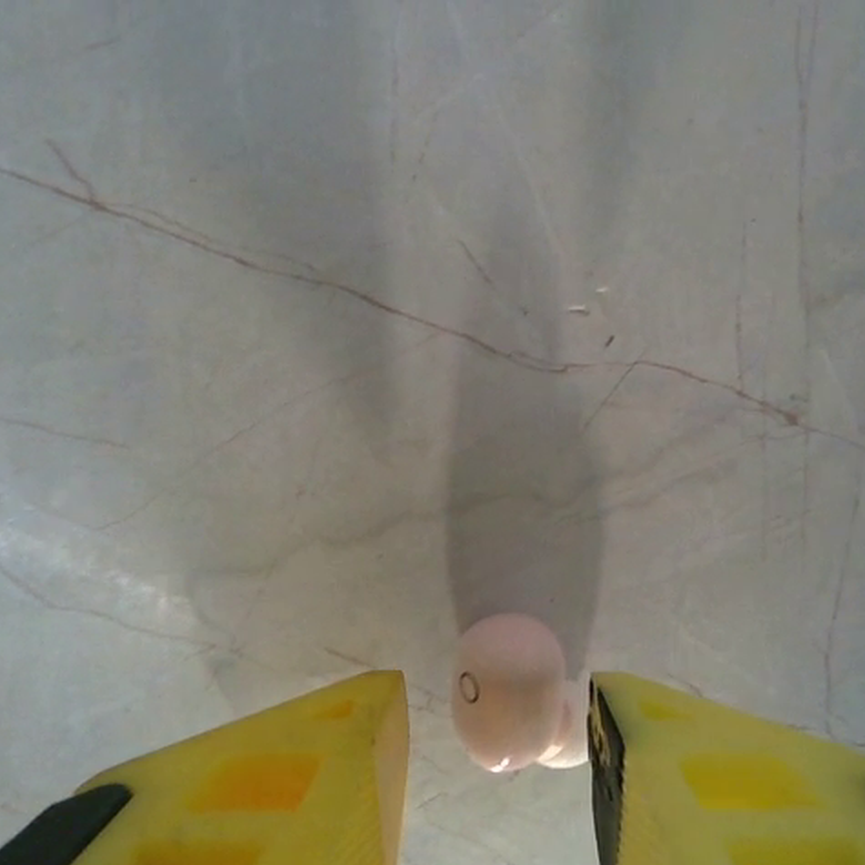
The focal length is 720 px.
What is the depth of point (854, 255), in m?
0.10
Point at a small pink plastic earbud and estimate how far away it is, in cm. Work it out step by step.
Pixel: (505, 691)
Edge pixels: (520, 614), (520, 767)
Size in pixels = 767 − 614 = 153 px
Actual size ≈ 2.1 cm
Distance = focal length × actual size / size in pixels = 720 × 2.1 / 153 = 9.9 cm
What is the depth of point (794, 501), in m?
0.11
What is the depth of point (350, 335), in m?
0.09
